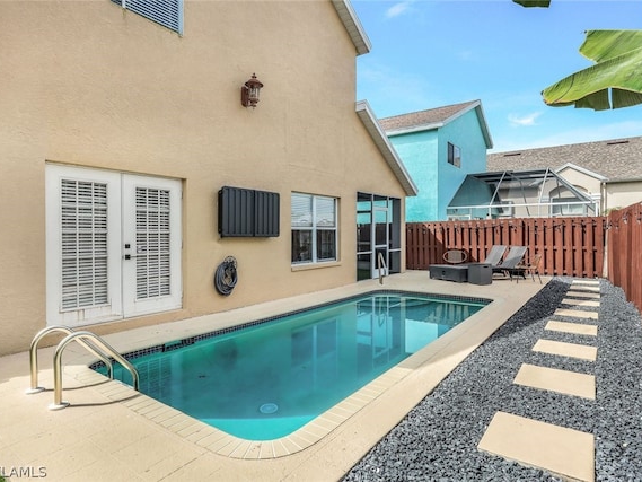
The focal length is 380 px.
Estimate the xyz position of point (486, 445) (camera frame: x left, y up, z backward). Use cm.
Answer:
(-129, -159, -291)

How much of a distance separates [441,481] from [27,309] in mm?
5879

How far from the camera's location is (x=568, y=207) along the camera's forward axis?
64.8 ft

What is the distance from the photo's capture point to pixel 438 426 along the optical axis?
10.5 ft

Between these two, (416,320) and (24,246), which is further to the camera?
(416,320)

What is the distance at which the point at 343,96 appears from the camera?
1197 centimetres

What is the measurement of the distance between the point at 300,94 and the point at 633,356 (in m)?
9.05

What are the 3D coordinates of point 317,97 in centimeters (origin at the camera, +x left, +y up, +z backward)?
(9, 416, -1091)

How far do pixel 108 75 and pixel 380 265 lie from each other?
879 cm

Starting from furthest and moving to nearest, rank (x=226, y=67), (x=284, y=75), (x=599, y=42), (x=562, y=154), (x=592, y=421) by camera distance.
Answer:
1. (x=562, y=154)
2. (x=284, y=75)
3. (x=226, y=67)
4. (x=599, y=42)
5. (x=592, y=421)

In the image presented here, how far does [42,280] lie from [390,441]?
544cm

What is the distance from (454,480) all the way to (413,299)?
8178 millimetres

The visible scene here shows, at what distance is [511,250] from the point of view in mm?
13316

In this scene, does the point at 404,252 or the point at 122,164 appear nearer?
the point at 122,164

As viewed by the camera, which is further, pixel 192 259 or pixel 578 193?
pixel 578 193

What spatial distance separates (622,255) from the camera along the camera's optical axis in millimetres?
9788

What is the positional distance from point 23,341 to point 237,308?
3.83 metres

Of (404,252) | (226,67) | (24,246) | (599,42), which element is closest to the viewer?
(599,42)

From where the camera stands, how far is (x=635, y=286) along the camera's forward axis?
768cm

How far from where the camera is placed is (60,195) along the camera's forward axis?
5842mm

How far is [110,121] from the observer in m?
6.27

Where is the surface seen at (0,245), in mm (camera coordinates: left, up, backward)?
(4379, -61, -5216)

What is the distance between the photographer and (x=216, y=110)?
7.98 meters
